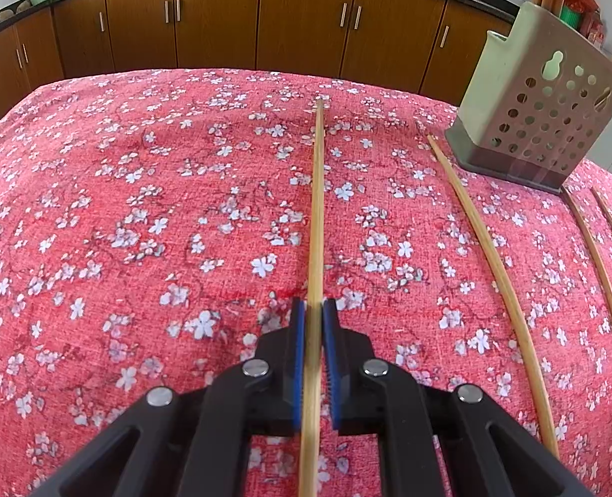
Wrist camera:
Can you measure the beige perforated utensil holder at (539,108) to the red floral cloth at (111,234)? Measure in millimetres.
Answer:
289 mm
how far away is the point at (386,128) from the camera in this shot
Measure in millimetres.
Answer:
227 mm
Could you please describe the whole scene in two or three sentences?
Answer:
A black gripper holds a long, thin wooden stick resembling a chopstick above a surface covered with a red cloth printed with white flowers. More wooden sticks lie on the cloth to the right, near a beige holder with round holes. Brown cabinets with metal handles line the background.
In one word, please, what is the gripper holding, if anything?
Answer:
Chopstick
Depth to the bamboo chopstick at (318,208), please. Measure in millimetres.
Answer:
162 mm
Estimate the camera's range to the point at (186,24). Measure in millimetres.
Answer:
993 mm
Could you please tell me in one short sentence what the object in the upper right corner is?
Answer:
It is a beige utensil holder with round holes in its side.
